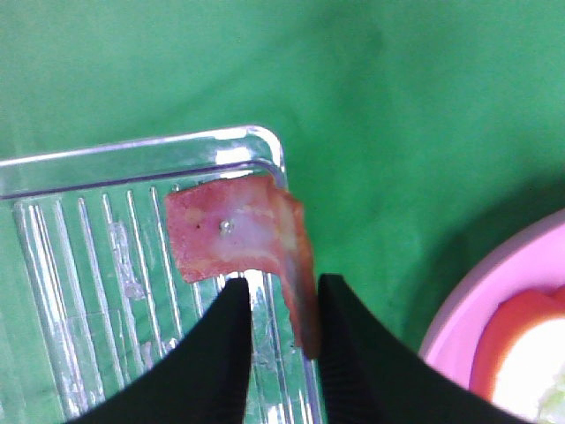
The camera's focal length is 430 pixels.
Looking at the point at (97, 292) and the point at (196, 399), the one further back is the point at (97, 292).
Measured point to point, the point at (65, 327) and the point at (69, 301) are 1.3 cm apart.
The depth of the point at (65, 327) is 20.9 cm.
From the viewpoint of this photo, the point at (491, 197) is 19.1 cm away.
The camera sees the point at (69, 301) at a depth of 20.6 cm.
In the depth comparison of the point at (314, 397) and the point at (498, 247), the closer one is the point at (498, 247).
